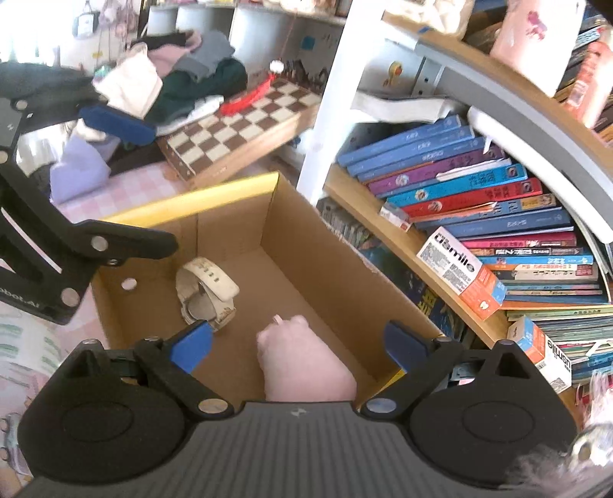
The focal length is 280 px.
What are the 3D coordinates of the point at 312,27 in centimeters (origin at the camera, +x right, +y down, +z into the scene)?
(4.6, -64.5, 62.0)

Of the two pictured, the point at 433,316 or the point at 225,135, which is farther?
the point at 433,316

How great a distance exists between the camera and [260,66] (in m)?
0.659

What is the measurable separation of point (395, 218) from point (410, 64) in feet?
1.071

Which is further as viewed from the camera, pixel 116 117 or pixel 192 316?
pixel 192 316

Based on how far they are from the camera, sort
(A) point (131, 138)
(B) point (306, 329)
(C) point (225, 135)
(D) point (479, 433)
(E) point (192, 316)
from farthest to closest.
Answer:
1. (C) point (225, 135)
2. (E) point (192, 316)
3. (B) point (306, 329)
4. (A) point (131, 138)
5. (D) point (479, 433)

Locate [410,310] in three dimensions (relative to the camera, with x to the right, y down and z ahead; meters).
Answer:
(0.096, 0.047, 0.222)

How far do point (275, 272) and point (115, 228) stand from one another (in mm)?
265

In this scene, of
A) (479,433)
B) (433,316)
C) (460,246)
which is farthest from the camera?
(433,316)

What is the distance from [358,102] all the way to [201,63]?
12.52 inches

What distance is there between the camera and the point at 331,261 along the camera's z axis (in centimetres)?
28.0

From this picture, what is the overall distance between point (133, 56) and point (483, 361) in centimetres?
65.3

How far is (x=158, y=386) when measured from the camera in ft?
0.215

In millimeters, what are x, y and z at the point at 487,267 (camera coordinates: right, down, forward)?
(291, 19, 363)

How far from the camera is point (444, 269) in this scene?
0.363 meters

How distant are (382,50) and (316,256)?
14.02 inches

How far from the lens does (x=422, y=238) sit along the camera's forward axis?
1.381 feet

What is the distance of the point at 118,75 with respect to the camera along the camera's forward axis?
0.357 metres

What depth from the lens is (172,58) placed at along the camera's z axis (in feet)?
1.408

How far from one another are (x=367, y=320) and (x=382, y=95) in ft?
1.021

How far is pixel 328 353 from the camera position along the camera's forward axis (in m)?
0.228

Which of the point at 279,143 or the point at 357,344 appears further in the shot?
the point at 279,143

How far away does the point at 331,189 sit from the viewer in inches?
18.03
